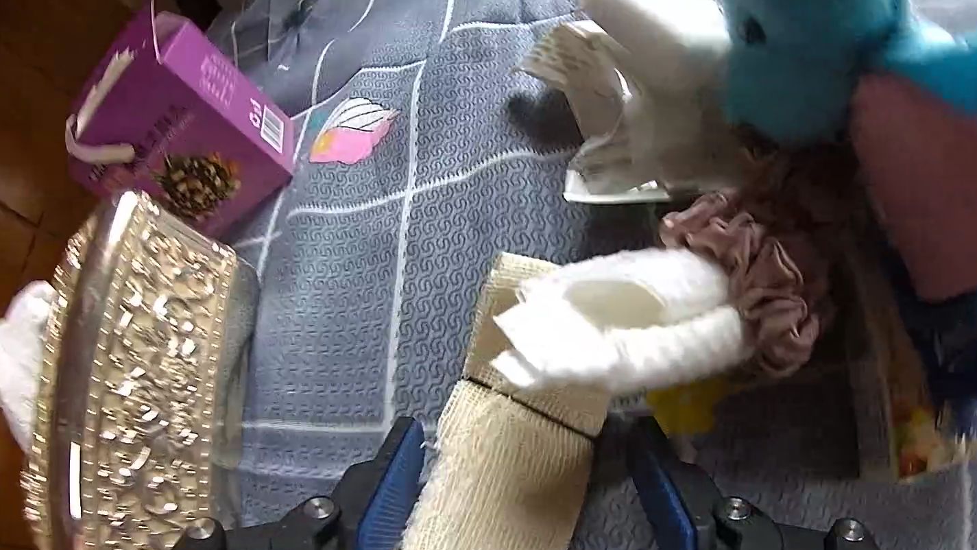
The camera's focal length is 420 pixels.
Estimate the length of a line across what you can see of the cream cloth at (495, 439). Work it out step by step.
Physical size ≈ 4.3 cm
Edges: (439, 421), (589, 470)
Size in pixels = sqrt((589 - 439)^2 + (470 - 421)^2) = 158 px
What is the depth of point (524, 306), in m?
0.096
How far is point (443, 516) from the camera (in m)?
0.095
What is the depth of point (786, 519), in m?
0.096
